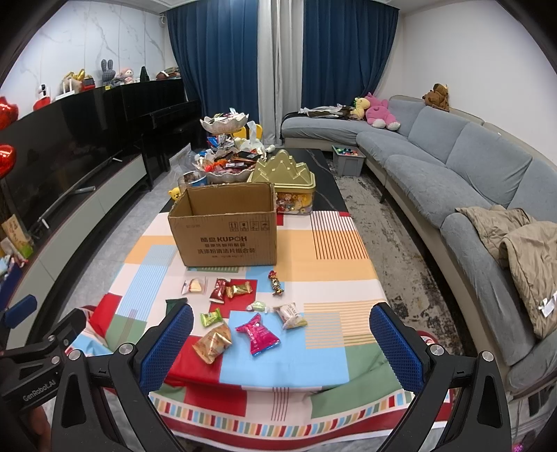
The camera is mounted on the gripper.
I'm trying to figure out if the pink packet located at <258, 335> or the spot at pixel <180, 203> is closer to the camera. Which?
The pink packet located at <258, 335>

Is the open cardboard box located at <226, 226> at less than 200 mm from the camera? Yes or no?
No

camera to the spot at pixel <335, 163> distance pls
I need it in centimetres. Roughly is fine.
~189 cm

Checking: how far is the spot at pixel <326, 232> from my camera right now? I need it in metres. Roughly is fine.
~0.62 m

